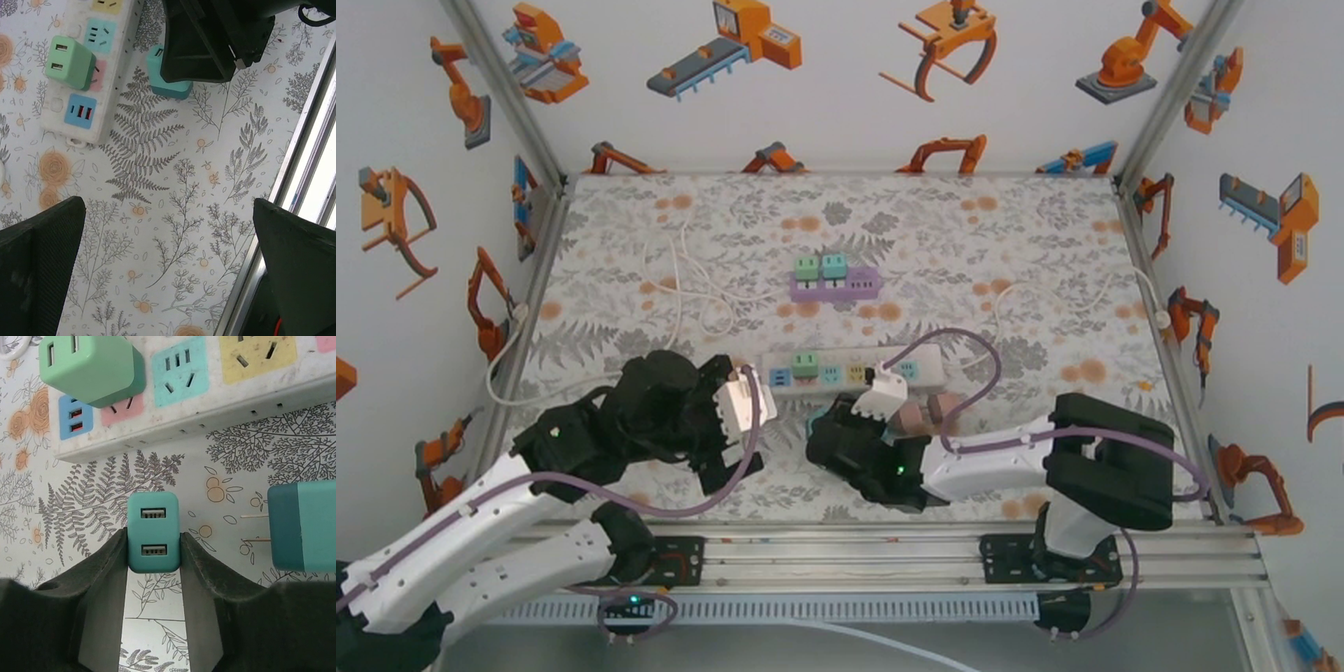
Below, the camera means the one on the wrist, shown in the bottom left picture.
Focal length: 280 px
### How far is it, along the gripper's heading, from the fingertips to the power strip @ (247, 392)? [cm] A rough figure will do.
5

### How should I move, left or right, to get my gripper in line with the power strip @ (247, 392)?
right

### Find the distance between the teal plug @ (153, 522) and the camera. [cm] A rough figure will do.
13

